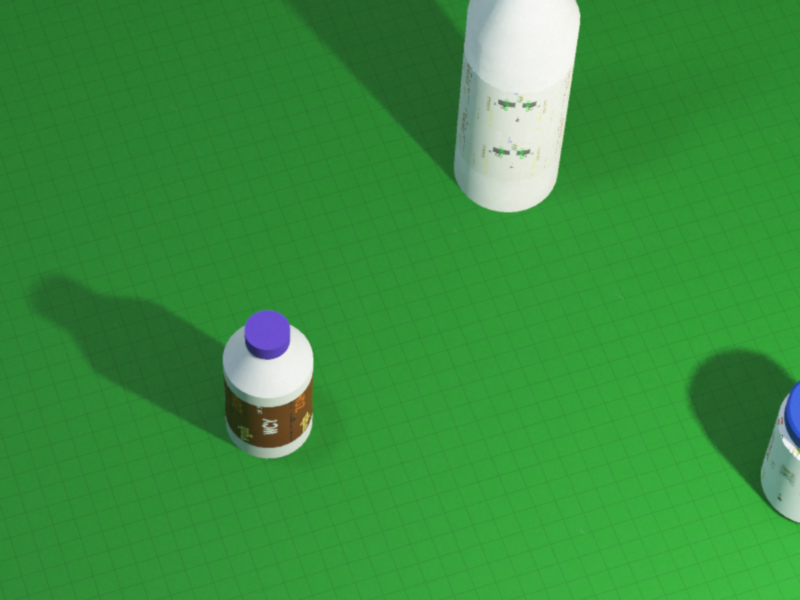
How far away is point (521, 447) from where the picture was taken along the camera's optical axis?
189.6 centimetres

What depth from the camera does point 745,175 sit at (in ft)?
6.621

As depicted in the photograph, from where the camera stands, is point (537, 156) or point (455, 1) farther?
point (455, 1)

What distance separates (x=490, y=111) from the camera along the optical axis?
1.894 m

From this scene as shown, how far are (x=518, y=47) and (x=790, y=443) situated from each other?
1.042 feet

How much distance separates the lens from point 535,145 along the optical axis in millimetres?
1926

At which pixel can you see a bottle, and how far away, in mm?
(268, 386), 1809 mm

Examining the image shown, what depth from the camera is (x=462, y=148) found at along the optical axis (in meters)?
1.963

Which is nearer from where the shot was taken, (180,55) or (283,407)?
(283,407)

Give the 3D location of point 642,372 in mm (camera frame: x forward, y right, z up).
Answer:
(1930, 170, -51)

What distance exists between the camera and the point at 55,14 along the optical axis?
2.073 meters

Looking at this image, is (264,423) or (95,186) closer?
(264,423)

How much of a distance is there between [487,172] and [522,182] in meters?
0.027

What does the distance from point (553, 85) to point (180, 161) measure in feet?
0.989

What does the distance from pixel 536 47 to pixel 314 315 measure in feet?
0.857

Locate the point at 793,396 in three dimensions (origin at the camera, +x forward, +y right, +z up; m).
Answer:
(1.804, 0.258, -0.063)

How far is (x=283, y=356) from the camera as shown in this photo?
71.01 inches

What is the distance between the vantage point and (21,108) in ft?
6.653
